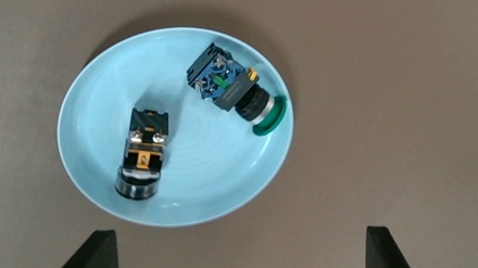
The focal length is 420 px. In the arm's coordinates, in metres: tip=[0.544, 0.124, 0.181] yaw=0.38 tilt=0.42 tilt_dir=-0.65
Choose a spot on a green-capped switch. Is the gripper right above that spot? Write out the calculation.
Green-capped switch: pixel (235, 92)
Going straight down, the gripper lands at: (204, 69)
Gap right in the picture: about 0.020 m
Gap up in the picture: about -0.020 m
Picture right, in the arm's axes = (cos(yaw), sin(yaw)) = (cos(0.38), sin(0.38)) = (0.929, 0.371)
Picture up, in the arm's axes = (-sin(yaw), cos(yaw)) = (-0.371, 0.929)
Move = gap right * picture right + gap up * picture up = 0.020 * (0.929, 0.371) + (-0.020) * (-0.371, 0.929) = (0.026, -0.011) m
Goal = tip + move = (0.544, 0.124) + (0.026, -0.011) = (0.570, 0.113) m
Length of the move = sqrt(0.026^2 + (-0.011)^2) = 0.028 m
Lined up (within 0.02 m)? 0.028 >= 0.02, so no
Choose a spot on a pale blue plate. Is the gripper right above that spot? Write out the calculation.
Pale blue plate: pixel (213, 176)
Going straight down, the gripper lands at: (204, 69)
Gap right in the picture: about 0.001 m
Gap up in the picture: about -0.120 m
Picture right, in the arm's axes = (cos(yaw), sin(yaw)) = (cos(0.38), sin(0.38)) = (0.929, 0.371)
Picture up, in the arm's axes = (-sin(yaw), cos(yaw)) = (-0.371, 0.929)
Move = gap right * picture right + gap up * picture up = 0.001 * (0.929, 0.371) + (-0.120) * (-0.371, 0.929) = (0.045, -0.111) m
Goal = tip + move = (0.544, 0.124) + (0.045, -0.111) = (0.589, 0.013) m
Length of the move = sqrt(0.045^2 + (-0.111)^2) = 0.120 m
Lined up (within 0.02 m)? 0.120 >= 0.02, so no
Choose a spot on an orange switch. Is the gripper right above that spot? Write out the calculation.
Orange switch: pixel (142, 157)
Going straight down, the gripper lands at: (204, 69)
Gap right in the picture: about -0.054 m
Gap up in the picture: about -0.066 m
Picture right, in the arm's axes = (cos(yaw), sin(yaw)) = (cos(0.38), sin(0.38)) = (0.929, 0.371)
Picture up, in the arm's axes = (-sin(yaw), cos(yaw)) = (-0.371, 0.929)
Move = gap right * picture right + gap up * picture up = -0.054 * (0.929, 0.371) + (-0.066) * (-0.371, 0.929) = (-0.026, -0.081) m
Goal = tip + move = (0.544, 0.124) + (-0.026, -0.081) = (0.518, 0.043) m
Length of the move = sqrt((-0.026)^2 + (-0.081)^2) = 0.085 m
Lined up (within 0.02 m)? 0.085 >= 0.02, so no
